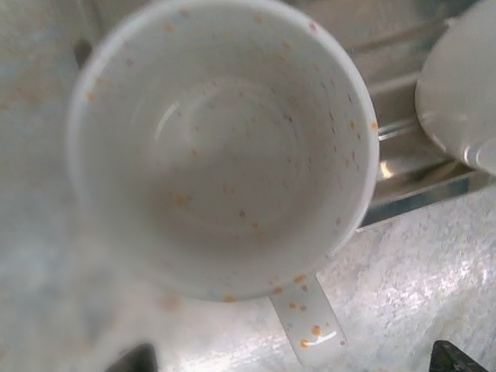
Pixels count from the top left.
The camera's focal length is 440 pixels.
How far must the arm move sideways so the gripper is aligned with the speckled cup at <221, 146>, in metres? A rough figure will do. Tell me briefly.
Probably 0.03 metres to the left.
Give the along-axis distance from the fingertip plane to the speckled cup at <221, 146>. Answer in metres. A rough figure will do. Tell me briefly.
0.14 metres more.
